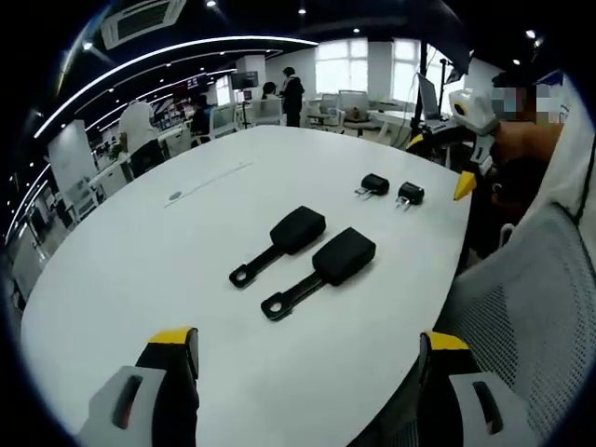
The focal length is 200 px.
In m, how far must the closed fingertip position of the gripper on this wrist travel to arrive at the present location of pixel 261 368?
0.088

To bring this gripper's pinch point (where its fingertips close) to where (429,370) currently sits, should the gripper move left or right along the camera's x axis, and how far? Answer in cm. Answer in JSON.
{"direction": "right", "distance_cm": 4.9}

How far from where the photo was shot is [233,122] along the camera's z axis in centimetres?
208.9

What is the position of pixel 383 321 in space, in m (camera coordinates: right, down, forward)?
(0.084, 0.092, 0.189)

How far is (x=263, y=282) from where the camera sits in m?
0.230

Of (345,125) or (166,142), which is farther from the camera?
(345,125)

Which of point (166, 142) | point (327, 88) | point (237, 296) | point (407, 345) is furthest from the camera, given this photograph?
point (327, 88)

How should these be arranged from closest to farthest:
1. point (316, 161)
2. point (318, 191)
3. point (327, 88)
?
point (318, 191) → point (316, 161) → point (327, 88)

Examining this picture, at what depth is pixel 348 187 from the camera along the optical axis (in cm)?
39.1

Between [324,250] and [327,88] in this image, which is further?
[327,88]

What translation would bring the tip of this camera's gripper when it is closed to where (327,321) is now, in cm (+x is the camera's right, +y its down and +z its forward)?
(1.9, 3.0, 7.7)

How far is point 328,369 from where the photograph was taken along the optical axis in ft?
0.507

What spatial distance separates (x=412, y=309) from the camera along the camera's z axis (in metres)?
0.196

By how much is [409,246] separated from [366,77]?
4.701 metres

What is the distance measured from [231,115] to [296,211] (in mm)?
2469

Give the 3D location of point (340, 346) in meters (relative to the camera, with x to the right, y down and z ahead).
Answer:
(0.034, 0.108, 0.171)

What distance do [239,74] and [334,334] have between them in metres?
3.662

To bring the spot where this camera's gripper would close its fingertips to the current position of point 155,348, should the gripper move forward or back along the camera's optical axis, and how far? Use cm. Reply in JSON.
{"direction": "back", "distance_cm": 5.5}

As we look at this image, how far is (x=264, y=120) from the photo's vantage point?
2.590 metres

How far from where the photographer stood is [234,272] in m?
0.232

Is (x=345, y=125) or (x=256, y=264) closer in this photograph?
(x=256, y=264)

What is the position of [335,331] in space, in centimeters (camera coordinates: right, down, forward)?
(3.0, 9.7, 18.4)

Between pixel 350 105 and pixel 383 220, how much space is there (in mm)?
3434

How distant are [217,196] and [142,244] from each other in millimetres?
192

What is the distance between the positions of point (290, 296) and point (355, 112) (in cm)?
349.7

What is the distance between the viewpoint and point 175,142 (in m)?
1.936

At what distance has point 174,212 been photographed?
0.354 metres
